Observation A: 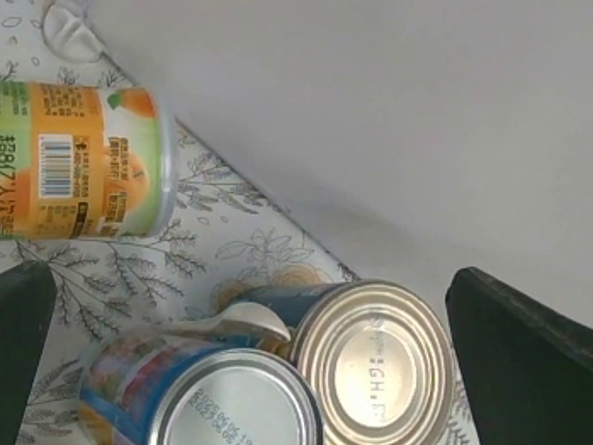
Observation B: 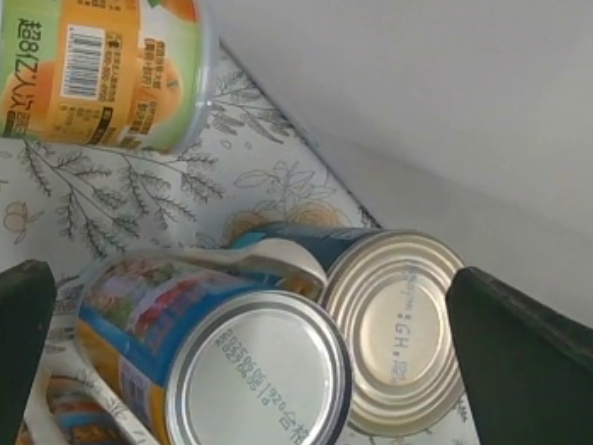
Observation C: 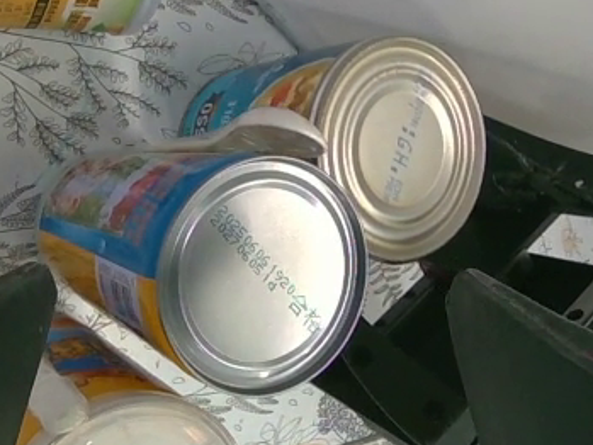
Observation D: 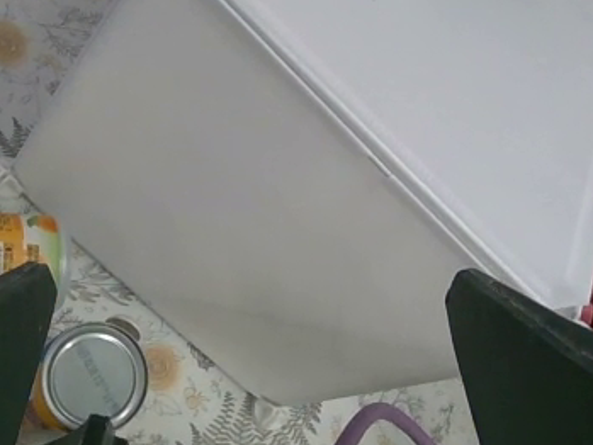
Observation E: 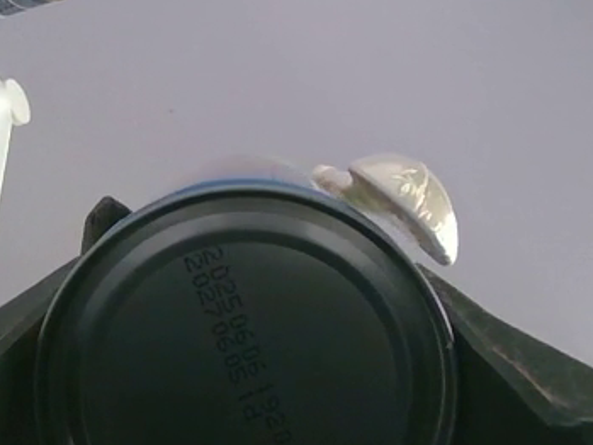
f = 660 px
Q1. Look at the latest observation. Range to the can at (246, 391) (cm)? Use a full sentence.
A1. As far as I can tell, the can at (246, 391) is 10.1 cm from the camera.

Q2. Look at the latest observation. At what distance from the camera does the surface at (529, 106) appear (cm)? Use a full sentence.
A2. The z-distance from the camera to the surface at (529, 106) is 79.6 cm.

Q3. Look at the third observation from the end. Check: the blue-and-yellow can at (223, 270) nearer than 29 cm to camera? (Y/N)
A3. Y

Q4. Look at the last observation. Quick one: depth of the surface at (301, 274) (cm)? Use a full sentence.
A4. The estimated depth of the surface at (301, 274) from the camera is 10.2 cm.

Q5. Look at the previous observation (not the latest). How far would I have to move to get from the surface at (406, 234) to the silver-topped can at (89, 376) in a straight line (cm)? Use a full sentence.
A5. The surface at (406, 234) and the silver-topped can at (89, 376) sit about 19.7 cm from each other.

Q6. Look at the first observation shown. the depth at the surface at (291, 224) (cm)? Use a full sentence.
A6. The picture puts the surface at (291, 224) at a depth of 40.4 cm.

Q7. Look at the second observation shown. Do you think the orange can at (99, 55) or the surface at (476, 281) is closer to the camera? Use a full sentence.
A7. Looking at the orange can at (99, 55) and the surface at (476, 281), the camera sits closer to the surface at (476, 281).

